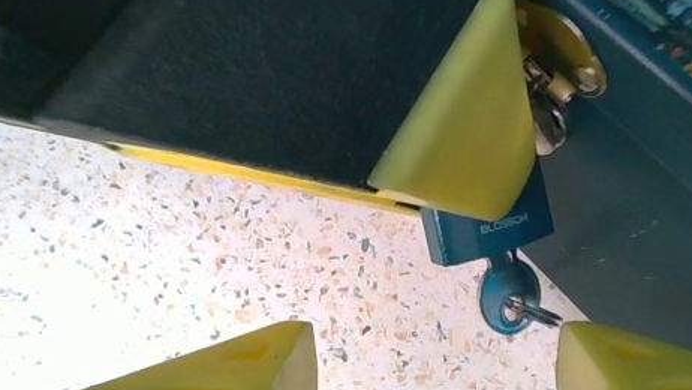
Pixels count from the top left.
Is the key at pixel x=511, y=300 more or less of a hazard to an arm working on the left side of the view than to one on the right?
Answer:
less
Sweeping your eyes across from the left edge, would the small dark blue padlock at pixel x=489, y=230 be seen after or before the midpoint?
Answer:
after
